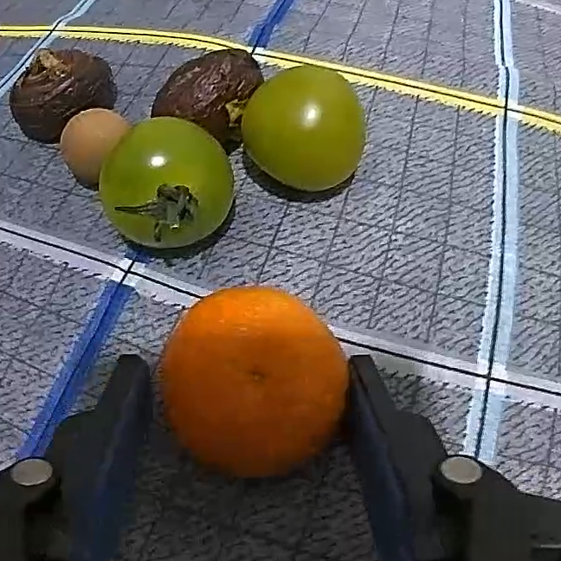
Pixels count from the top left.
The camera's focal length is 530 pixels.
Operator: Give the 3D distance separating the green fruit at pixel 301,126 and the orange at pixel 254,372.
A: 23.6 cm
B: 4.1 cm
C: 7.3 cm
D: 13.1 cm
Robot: C
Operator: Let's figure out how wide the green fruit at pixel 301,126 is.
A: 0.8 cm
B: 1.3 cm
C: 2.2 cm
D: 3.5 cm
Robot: D
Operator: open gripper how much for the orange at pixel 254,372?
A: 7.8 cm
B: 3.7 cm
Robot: B
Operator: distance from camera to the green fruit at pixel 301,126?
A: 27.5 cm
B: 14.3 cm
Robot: B
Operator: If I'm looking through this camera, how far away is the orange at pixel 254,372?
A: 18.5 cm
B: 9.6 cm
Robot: B
